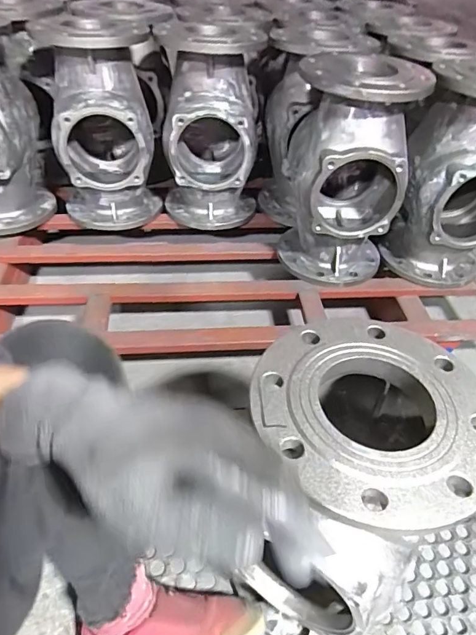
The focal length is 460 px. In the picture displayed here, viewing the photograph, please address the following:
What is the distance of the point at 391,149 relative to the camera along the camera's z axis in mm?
743

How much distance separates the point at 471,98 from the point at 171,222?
0.667 metres

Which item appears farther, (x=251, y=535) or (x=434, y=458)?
(x=434, y=458)

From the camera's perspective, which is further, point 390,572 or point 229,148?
point 229,148

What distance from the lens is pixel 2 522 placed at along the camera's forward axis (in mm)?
322

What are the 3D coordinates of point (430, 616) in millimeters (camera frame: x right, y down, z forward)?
(256, 397, 587)

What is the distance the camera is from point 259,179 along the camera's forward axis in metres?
1.368

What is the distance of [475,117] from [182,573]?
833 mm

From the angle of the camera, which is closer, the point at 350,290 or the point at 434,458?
the point at 434,458

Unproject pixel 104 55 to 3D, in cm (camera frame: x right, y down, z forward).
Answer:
(-26.0, -51.2, 92.6)

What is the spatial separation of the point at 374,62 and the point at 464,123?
0.183 metres

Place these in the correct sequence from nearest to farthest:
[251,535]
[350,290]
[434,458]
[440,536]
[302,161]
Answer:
[251,535] < [434,458] < [440,536] < [302,161] < [350,290]

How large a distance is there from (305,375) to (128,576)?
297 millimetres

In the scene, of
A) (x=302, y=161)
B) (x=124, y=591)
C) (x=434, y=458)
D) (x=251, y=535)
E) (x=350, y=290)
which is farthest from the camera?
(x=350, y=290)

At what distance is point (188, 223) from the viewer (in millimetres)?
1091

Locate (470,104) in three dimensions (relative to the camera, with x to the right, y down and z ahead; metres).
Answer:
(0.386, -0.353, 0.761)

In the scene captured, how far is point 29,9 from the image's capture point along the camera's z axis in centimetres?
106.7

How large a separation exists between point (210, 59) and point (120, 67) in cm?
17.7

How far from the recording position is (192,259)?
117.1 centimetres

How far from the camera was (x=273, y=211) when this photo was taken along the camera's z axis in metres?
1.120

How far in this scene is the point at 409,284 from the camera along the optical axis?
93.0cm

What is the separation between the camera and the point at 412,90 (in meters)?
0.682

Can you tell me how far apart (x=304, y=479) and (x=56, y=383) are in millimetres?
191
